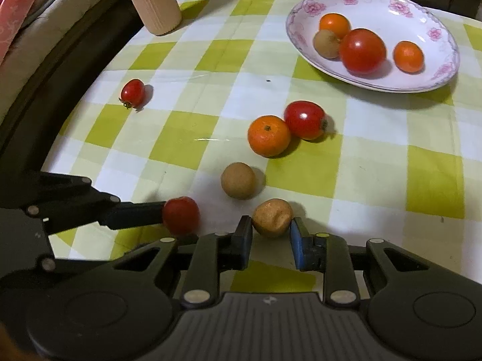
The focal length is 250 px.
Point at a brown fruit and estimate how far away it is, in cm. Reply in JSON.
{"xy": [271, 217], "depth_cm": 13.8}
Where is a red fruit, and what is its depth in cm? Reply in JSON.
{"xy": [181, 215], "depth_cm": 16.5}
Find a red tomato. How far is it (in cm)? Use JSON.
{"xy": [363, 51], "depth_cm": 18.4}
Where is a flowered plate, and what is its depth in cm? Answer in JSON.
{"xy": [396, 18], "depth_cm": 23.4}
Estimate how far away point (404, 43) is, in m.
0.19
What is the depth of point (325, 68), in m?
0.19
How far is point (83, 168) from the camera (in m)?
0.22
